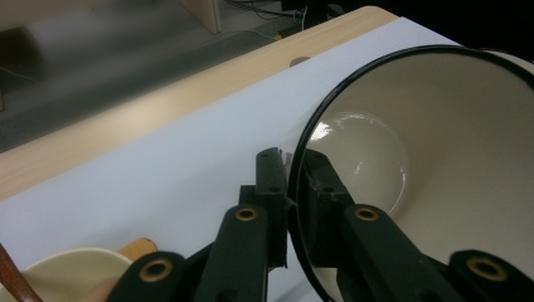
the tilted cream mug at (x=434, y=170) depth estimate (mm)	161
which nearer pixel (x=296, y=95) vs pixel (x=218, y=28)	pixel (x=296, y=95)
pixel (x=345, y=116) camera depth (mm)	170
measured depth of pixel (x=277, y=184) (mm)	84
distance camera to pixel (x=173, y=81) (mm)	1428
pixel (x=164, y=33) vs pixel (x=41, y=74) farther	pixel (x=164, y=33)
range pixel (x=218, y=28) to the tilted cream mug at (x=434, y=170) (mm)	1750
